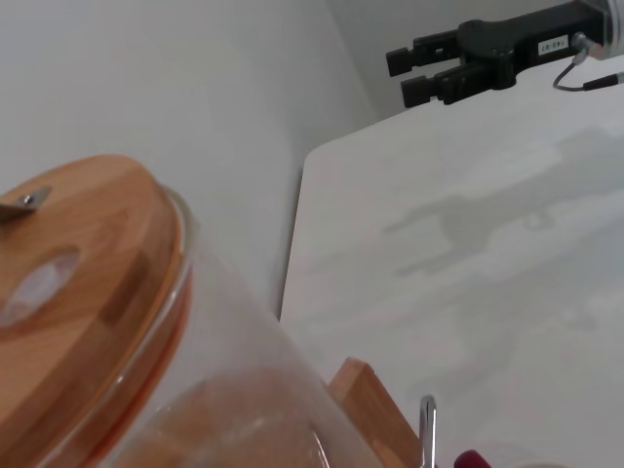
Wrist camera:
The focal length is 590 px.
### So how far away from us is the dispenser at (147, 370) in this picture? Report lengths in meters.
0.152m

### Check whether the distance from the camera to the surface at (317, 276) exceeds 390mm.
Yes

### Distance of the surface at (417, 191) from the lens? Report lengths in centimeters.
59.1cm

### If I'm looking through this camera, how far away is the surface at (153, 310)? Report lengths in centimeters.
15.3cm

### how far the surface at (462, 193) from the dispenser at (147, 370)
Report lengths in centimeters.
45.0cm

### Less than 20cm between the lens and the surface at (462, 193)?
No

